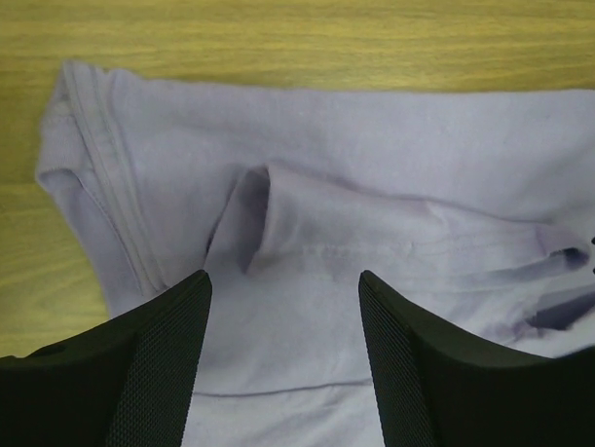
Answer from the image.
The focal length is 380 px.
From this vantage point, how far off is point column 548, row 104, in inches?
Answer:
8.3
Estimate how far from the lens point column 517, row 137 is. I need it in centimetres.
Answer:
20.9
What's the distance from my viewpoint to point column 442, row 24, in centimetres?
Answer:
18.7
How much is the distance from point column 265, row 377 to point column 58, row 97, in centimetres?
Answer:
15.4
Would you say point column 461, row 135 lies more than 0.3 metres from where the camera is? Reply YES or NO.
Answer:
NO
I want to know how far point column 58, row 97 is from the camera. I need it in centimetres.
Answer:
14.2
